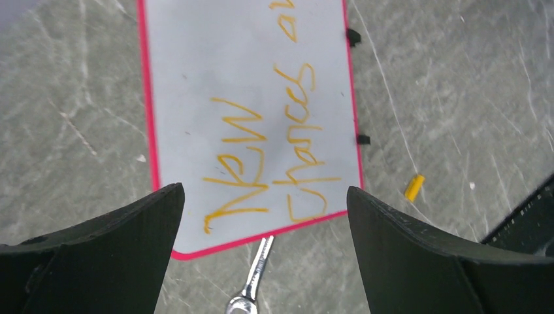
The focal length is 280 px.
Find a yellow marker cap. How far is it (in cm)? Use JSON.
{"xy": [416, 182], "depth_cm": 42.4}
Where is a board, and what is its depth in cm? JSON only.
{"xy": [251, 103], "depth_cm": 29.6}
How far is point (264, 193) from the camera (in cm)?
29.9
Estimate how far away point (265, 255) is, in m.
0.411
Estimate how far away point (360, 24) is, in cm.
43.4
